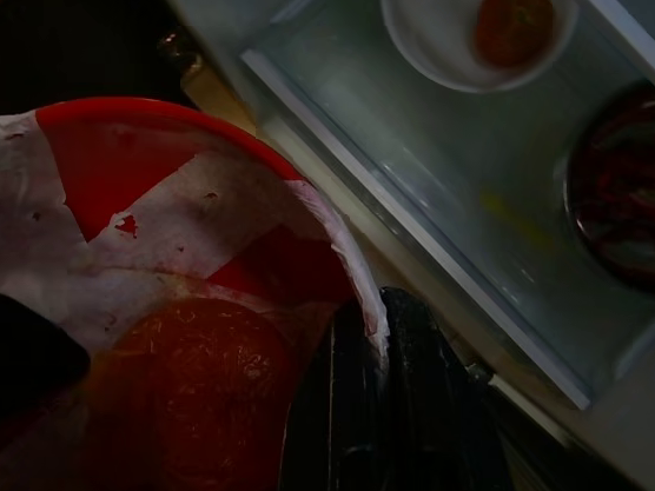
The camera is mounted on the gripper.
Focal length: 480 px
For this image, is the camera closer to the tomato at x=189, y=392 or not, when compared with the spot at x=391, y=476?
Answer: No.
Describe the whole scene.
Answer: In a dimly lit view, a red container partly lined with torn, whitish material holds a round orange-red item that looks like a tomato, with black gripper fingers at its edge. Behind it is a pale, see-through shelf or drawer, possibly in a fridge. On that are a white bowl with a reddish-orange item in it and a round container of something dark red.
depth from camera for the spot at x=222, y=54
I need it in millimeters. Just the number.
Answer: 390
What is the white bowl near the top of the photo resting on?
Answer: A clear shelf or drawer.
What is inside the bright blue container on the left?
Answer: The container is red, not blue; it holds a round, orange-red item that looks like a tomato.
